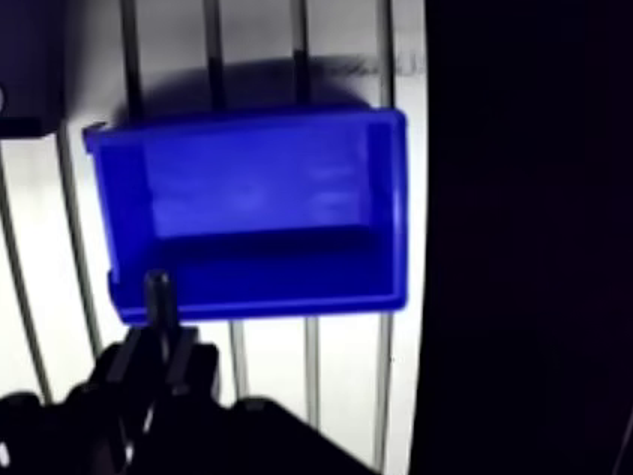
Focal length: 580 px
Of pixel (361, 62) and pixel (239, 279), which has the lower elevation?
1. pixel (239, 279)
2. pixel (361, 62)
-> 2.
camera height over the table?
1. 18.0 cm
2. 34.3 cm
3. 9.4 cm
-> 2.
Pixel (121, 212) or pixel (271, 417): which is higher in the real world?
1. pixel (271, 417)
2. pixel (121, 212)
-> 1.
